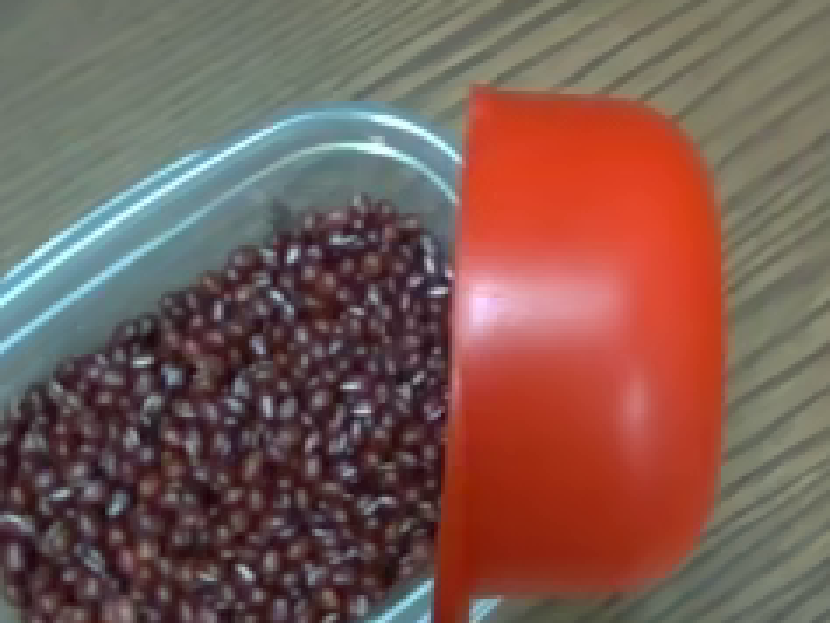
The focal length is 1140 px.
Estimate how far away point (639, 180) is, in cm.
10.3
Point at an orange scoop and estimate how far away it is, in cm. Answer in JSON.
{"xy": [586, 299], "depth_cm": 9.9}
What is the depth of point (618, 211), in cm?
10.1
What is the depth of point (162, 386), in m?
0.275
